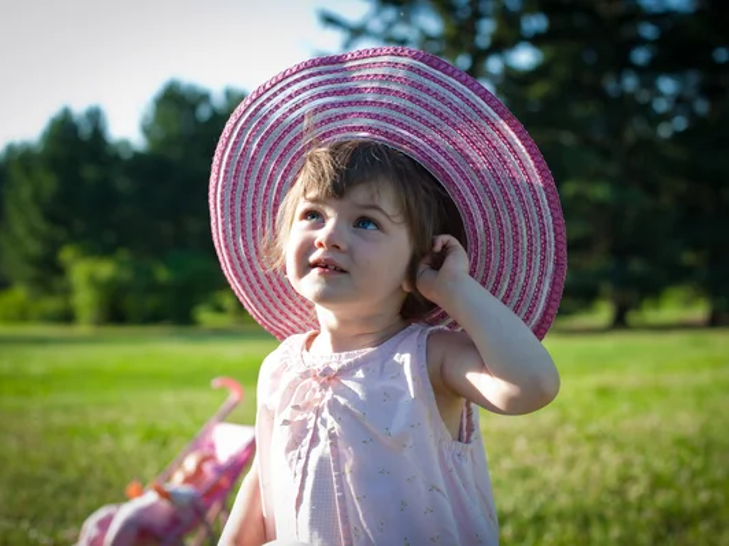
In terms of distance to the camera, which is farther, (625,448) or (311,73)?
(625,448)

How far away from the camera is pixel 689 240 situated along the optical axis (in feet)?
76.6

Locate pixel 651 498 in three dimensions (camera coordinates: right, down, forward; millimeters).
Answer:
(1415, 1114, 4020)

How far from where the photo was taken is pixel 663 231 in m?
22.2

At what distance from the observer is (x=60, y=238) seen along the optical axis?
2912 centimetres

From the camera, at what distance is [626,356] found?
12.3 meters

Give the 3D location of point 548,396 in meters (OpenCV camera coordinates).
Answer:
(0.42, 0.28, 1.86)

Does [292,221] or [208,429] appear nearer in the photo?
[292,221]

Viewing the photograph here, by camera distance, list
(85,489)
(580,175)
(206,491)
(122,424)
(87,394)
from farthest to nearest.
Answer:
(580,175) > (87,394) > (122,424) > (85,489) > (206,491)

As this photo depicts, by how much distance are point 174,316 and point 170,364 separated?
11.6m

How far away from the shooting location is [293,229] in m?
2.11

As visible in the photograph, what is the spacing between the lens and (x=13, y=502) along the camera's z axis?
4.08m

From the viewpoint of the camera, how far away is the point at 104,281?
22607 mm

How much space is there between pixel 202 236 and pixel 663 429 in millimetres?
24576

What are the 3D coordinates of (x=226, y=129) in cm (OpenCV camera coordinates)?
(-40, -42, 240)

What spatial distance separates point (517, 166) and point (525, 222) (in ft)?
0.49

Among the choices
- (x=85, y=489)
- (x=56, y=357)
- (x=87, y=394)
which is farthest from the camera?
(x=56, y=357)

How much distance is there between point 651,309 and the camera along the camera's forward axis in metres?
29.7

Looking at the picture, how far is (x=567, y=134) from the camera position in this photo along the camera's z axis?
2252 cm

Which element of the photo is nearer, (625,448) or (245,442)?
(245,442)

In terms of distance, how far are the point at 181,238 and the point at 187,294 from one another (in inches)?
250

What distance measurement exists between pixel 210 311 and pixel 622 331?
12638 millimetres

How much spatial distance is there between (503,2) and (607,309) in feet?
46.8
